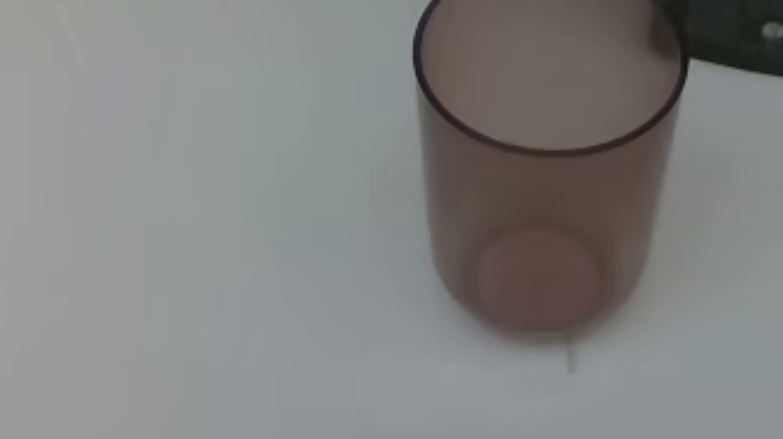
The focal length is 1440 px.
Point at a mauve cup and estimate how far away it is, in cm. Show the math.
Pixel: (550, 58)
Edge pixels: (423, 144), (669, 144)
Size in pixels = 669 - 423 = 246 px
Physical size ~ 6.1 cm
Depth = focal length * physical size / size in pixels = 1440 * 6.1 / 246 = 35.7 cm
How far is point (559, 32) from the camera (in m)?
0.386
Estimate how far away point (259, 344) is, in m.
0.415
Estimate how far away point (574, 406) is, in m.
0.408
